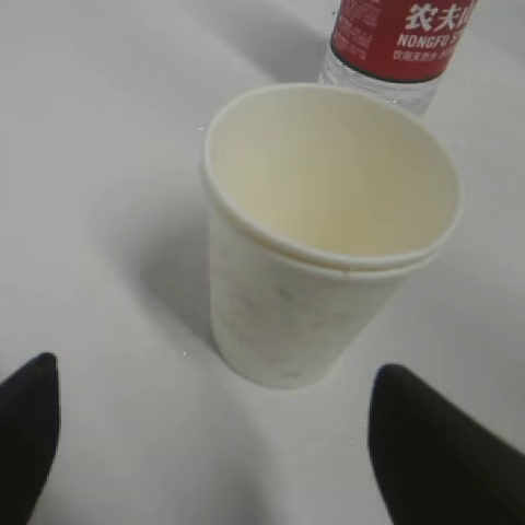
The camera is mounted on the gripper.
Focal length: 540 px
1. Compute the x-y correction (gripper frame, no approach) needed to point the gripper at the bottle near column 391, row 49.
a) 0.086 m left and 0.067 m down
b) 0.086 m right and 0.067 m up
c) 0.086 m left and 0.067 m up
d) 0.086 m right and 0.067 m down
b
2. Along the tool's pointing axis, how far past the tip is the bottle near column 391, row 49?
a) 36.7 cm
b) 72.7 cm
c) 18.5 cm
c
